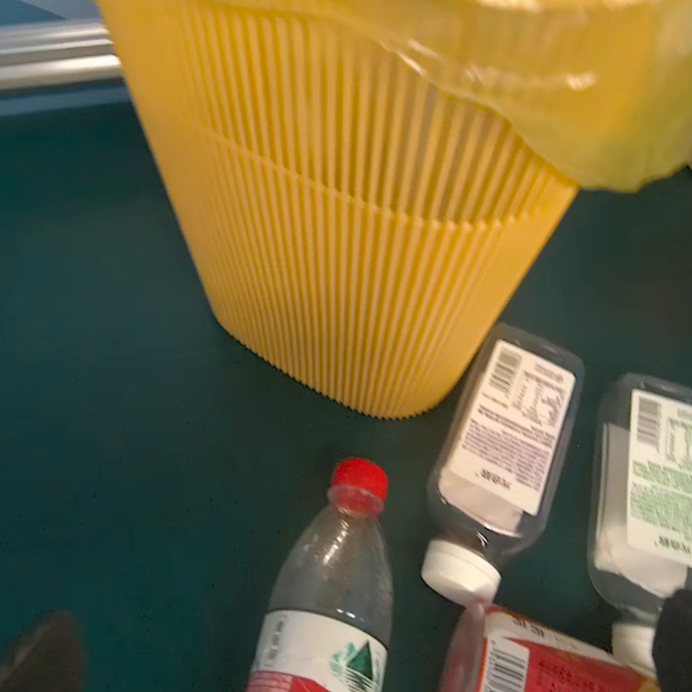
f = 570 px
Prompt: Suppose a camera move to centre the barcode label at [507, 657] is too small. Which side of centre will the barcode label at [507, 657] still be on, left or right?
Response: right

Prompt: If my eyes are on the barcoded white label at [513, 421] and I'm where the camera is, should I glance left or right to spot the red-and-white label at [320, 661]?
Response: left

Prompt: If the picture were rotated 270 degrees clockwise, would the red-and-white label at [320, 661] appear below or above the barcoded white label at [513, 421]?
Response: below

